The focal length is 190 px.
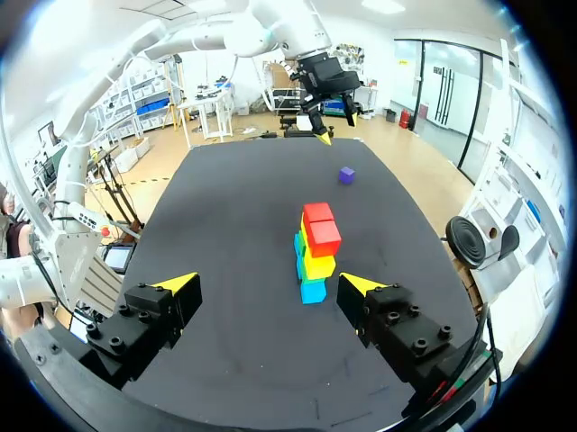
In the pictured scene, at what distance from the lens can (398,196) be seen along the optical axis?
16.91 inches

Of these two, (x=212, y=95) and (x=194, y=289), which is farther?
(x=212, y=95)

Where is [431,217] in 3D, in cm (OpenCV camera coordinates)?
(151.9, 7.6, 141.6)

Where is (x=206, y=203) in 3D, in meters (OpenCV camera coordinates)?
(-0.162, -0.013, 0.424)

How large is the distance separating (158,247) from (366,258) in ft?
1.314

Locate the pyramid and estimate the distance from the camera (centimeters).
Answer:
(316, 247), 20.0 centimeters

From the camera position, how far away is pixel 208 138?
2800 millimetres

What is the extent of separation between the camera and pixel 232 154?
1.976 feet

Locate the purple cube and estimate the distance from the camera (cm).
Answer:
[345, 175], 46.2 cm

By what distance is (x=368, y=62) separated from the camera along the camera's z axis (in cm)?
323.5

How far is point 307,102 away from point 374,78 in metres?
5.043

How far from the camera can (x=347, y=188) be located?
1.499 feet

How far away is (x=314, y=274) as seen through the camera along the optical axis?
0.705ft

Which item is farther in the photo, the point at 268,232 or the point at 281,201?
the point at 281,201

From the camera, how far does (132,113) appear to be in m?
2.384

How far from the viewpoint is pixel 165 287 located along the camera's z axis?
0.079m

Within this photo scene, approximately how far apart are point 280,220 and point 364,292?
0.314 meters

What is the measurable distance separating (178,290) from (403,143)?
3712 mm

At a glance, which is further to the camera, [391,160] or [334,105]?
[334,105]
